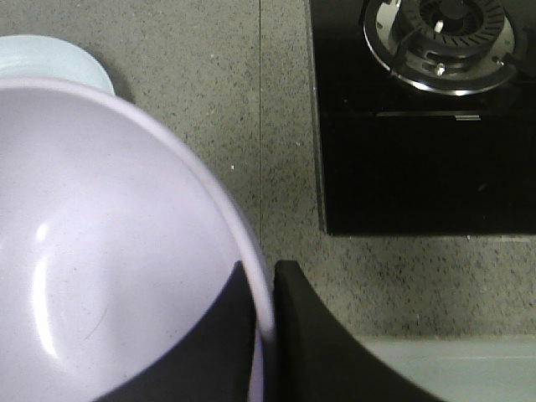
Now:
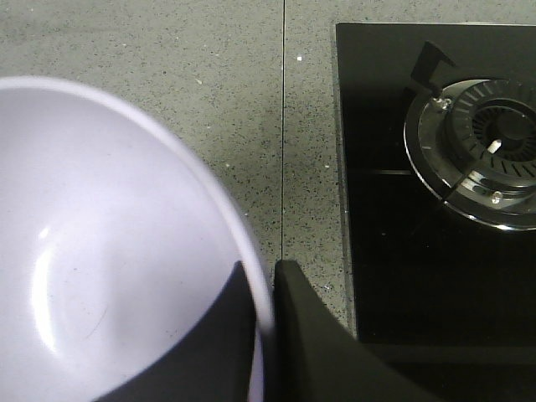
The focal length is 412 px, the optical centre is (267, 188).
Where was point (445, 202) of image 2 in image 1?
[398, 75]
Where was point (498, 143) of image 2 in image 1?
[441, 23]
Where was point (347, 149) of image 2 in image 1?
[315, 41]
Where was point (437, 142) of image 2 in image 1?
[392, 32]
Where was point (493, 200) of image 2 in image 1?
[438, 71]
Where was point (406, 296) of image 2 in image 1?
[364, 146]
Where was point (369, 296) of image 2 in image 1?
[334, 147]
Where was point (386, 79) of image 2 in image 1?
out of view
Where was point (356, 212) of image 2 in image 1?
[322, 87]
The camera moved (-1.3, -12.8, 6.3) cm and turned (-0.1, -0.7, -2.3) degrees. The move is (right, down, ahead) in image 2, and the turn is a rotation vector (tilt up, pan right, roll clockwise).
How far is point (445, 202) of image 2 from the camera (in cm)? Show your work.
Same point in image 1: (398, 75)
Lens distortion: small
Without the rotation = (398, 75) rotated by (0.1, 0.7, 2.3) degrees = (408, 79)
Parallax in y = 79 − 202 = -123 px
Pixels from centre = 79 − 188 = -109 px
Depth = (focal length × move down − pixels from centre × move ahead) / parallax = (412 × (-12.8) − (-109) × 6.3) / (-123) = (-5273.6 − (-686.7)) / (-123) = -4586.9 / (-123) = 37.3 cm
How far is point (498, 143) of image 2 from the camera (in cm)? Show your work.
Same point in image 1: (441, 23)
Lens distortion: small
Without the rotation = (441, 23) rotated by (0.1, 0.7, 2.3) degrees = (454, 29)
Parallax in y = 29 − 143 = -114 px
Pixels from centre = 29 − 188 = -159 px
Depth = (focal length × move down − pixels from centre × move ahead) / parallax = (412 × (-12.8) − (-159) × 6.3) / (-114) = (-5273.6 − (-1001.7)) / (-114) = -4271.9 / (-114) = 37.5 cm
